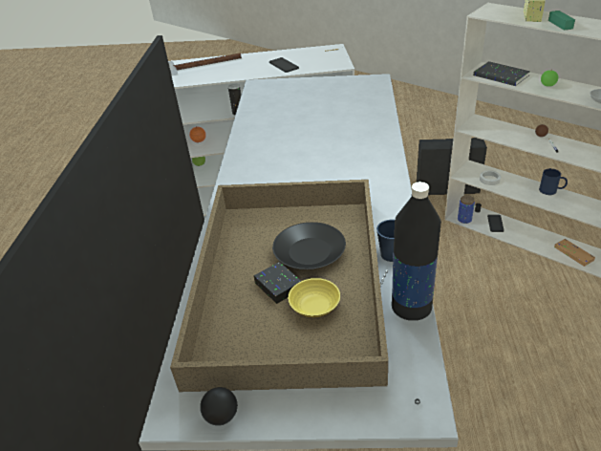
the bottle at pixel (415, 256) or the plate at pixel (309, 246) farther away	plate
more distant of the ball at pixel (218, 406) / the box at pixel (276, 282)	box
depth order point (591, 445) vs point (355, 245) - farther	point (591, 445)
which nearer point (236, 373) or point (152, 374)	point (236, 373)
